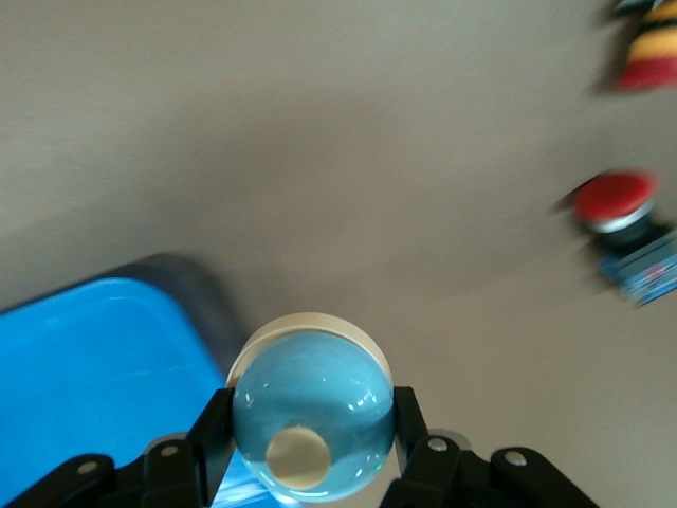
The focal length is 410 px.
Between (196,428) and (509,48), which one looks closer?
(196,428)

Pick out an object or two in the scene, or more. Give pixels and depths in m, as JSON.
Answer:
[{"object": "red button", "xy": [619, 202], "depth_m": 0.224}, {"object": "cream button", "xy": [298, 458], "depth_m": 0.122}]

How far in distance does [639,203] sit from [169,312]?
276mm

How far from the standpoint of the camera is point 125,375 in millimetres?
300

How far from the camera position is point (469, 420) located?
325 millimetres

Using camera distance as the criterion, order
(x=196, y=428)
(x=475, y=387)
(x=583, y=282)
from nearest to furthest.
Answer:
(x=196, y=428) < (x=583, y=282) < (x=475, y=387)

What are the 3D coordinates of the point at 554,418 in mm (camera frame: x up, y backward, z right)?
(-131, -325, 171)

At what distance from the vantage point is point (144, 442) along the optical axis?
328mm

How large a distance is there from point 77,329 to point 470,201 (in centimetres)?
27.8

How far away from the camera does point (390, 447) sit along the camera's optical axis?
0.460 ft

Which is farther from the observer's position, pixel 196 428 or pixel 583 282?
pixel 583 282

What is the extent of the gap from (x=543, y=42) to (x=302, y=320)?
194 millimetres

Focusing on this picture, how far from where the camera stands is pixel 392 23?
212mm

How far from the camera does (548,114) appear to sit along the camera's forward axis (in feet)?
0.757

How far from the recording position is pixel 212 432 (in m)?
0.125

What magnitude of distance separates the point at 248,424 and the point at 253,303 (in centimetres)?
15.2

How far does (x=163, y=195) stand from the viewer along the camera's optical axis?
24.8 centimetres

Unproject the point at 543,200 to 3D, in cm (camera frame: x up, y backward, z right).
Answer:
(3.4, -25.1, 12.5)
